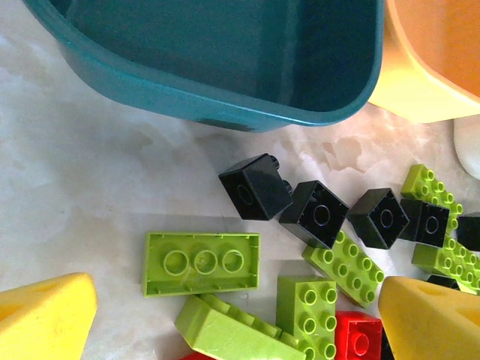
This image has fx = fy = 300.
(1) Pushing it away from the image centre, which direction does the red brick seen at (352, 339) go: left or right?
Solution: Right
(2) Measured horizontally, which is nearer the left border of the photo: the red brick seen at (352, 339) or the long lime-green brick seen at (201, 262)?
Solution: The long lime-green brick
